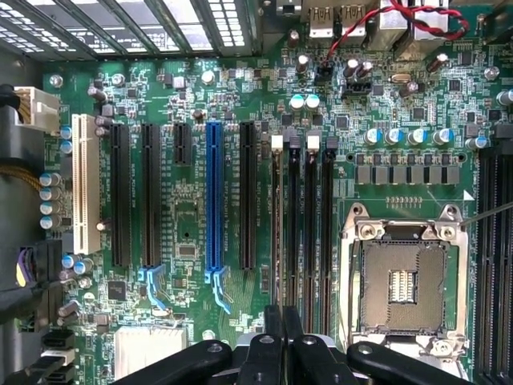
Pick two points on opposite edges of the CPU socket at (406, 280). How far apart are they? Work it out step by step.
Physical size ~ 7.8 cm
Opposite edges: (340, 279), (467, 281)
Size in the image = sqrt((467 - 340)**2 + (281 - 279)**2) = 127 px
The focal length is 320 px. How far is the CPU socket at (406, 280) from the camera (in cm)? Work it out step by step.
Depth = focal length * physical size / size in the image = 320 * 7.8 / 127 = 19.7 cm
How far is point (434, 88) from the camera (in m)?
0.19
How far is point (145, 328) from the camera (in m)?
0.20
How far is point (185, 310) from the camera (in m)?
0.20
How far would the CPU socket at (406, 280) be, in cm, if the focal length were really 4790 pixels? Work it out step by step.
Depth = focal length * physical size / size in the image = 4790 * 7.8 / 127 = 294.2 cm
